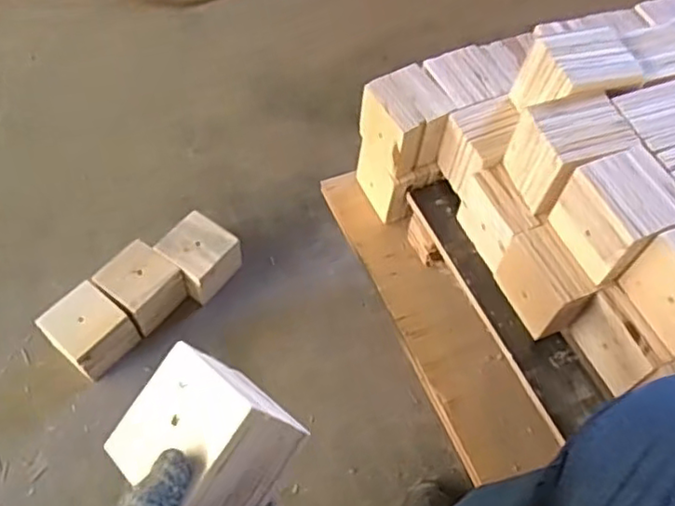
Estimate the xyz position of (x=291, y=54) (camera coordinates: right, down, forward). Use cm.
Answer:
(-9.6, -41.9, 133.9)

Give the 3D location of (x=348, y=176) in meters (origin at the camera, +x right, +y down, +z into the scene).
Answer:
(0.016, -0.110, 0.911)

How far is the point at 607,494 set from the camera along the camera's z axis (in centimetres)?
46.2

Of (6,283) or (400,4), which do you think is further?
(400,4)

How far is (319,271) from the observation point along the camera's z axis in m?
1.016

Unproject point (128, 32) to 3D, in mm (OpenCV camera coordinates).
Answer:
(-453, -478, 1365)

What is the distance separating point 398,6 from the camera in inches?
52.71

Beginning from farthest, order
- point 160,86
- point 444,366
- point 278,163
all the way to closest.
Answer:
1. point 160,86
2. point 278,163
3. point 444,366

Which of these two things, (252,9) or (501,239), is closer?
(501,239)

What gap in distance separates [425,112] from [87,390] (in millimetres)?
601

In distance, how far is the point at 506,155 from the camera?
72.2cm

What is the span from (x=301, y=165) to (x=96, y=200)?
0.359 metres

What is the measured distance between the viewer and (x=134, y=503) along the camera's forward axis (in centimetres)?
37.8

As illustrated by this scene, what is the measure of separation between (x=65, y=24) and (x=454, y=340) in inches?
42.88

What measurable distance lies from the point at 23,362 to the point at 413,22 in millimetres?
979

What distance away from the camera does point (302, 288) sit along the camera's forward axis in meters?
1.002

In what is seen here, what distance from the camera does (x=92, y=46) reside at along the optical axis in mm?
1339

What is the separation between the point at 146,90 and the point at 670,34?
986 mm

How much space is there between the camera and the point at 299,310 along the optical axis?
3.224 ft

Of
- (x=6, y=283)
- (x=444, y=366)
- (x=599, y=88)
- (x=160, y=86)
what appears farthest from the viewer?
(x=160, y=86)

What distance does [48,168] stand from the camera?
1138 mm

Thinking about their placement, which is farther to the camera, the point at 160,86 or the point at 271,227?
the point at 160,86

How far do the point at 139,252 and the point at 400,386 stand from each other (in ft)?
1.422
